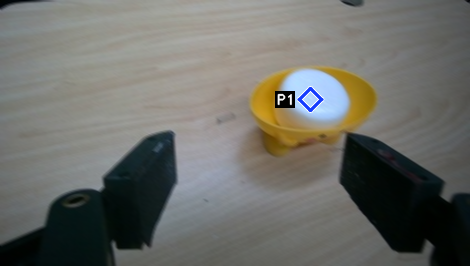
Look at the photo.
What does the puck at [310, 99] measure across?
Approx. 6.5 centimeters
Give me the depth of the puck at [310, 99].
Approx. 20.8 centimeters
